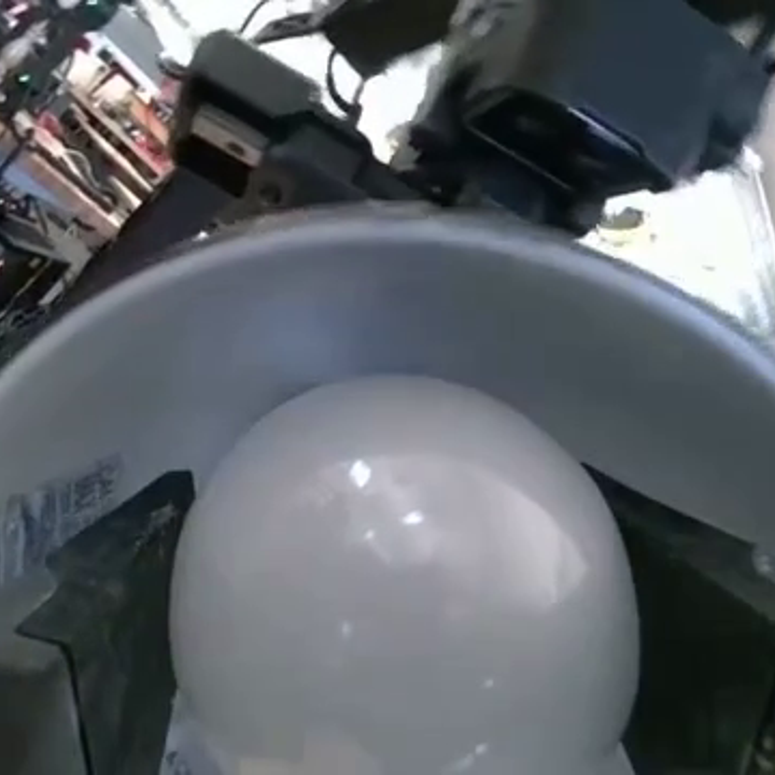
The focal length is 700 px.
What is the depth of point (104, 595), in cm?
6.8
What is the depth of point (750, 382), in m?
0.092
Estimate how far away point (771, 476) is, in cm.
9.8
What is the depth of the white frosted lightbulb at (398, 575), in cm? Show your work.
True size: about 5.2 cm
Edges: (175, 575), (629, 575)
Size in the image = 629 - 175 = 454 px
Distance = focal length * true size / size in the image = 700 * 5.2 / 454 = 8.0 cm
